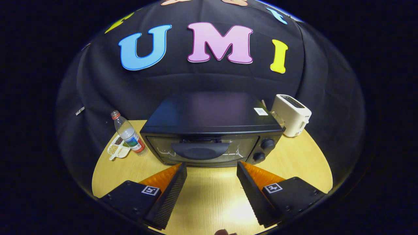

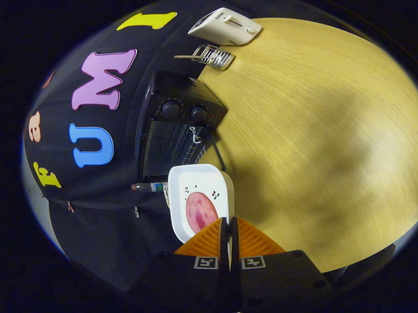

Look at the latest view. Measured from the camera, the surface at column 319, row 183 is 16.9 cm away.
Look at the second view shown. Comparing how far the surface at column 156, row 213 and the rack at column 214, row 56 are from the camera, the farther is the surface at column 156, row 213.
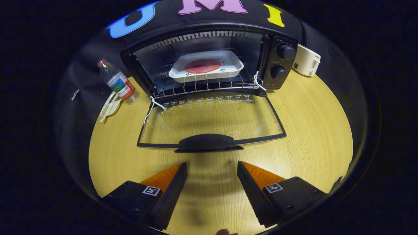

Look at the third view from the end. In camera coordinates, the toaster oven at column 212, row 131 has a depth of 19.9 cm.
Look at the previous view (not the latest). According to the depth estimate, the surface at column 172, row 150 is 42.3 cm from the camera.
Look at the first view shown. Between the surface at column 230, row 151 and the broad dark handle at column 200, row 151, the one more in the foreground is the broad dark handle at column 200, row 151.
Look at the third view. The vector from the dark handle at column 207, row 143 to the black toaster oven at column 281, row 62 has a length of 23.4 cm.
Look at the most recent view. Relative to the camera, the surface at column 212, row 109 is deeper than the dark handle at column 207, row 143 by 5.8 cm.
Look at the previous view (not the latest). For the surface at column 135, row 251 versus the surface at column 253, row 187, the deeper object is the surface at column 135, row 251.
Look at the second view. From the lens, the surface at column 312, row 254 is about 15.5 cm away.
